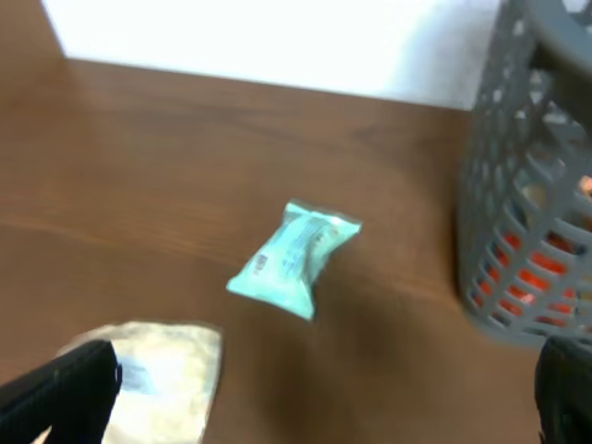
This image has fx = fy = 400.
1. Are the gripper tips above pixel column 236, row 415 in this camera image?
yes
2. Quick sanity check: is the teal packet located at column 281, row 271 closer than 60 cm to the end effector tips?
yes
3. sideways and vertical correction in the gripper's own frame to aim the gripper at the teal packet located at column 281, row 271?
2.3 cm to the left / 13.1 cm down
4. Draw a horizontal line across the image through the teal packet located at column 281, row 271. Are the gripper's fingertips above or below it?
below
